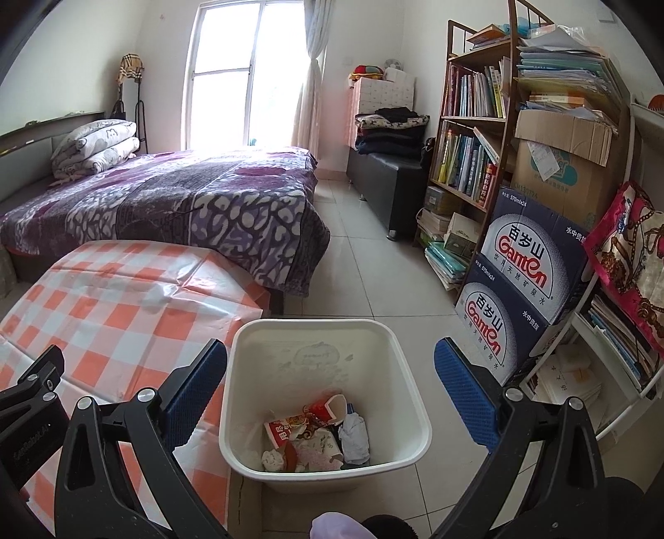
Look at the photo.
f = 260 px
Q1. I'd like to know the distance between the bookshelf @ (469, 145) and the white plastic bin @ (408, 398). (Unit: m) Round it.
A1. Around 0.96 m

Q2. Can you tell how far the bookshelf @ (469, 145) is from the camera (m)? Round it.
A2. Around 0.82 m

Q3. The spot at (365, 434) is how far from the camera (m)? Round it.
A3. Around 0.38 m

